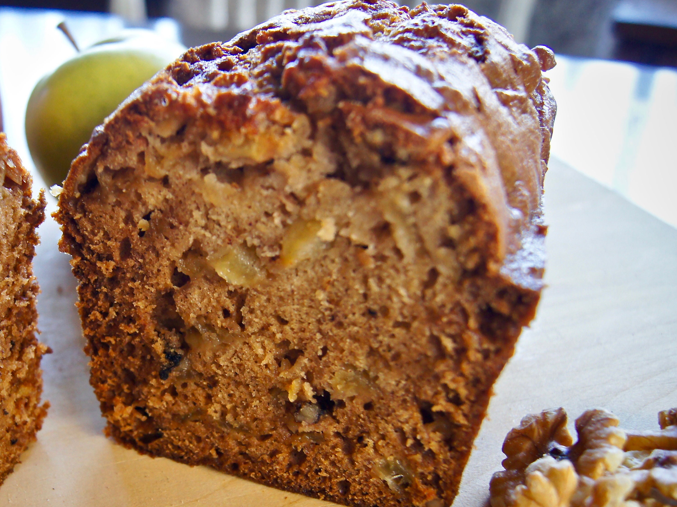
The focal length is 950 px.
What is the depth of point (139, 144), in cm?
21.2
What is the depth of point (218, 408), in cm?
24.5
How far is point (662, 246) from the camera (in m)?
0.34
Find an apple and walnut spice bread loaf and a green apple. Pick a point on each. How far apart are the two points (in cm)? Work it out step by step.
Apple and walnut spice bread loaf: pixel (318, 250), depth ≈ 21.0 cm
Green apple: pixel (88, 95), depth ≈ 33.0 cm
Offset across the image ≈ 9.9 cm
Depth offset = 33.0 - 21.0 = 12.0 cm
Total distance = √(offset across the image² + depth offset²) = √(9.9² + 12.0²) = 15.6 cm
